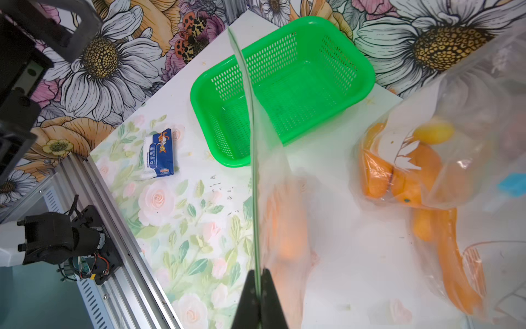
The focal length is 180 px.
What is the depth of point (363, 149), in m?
0.343
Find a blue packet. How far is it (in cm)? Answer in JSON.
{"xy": [157, 149], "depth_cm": 48.4}
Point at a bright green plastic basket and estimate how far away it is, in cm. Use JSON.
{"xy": [311, 73], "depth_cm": 50.0}
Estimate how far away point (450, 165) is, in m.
0.200
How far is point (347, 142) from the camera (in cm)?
43.4
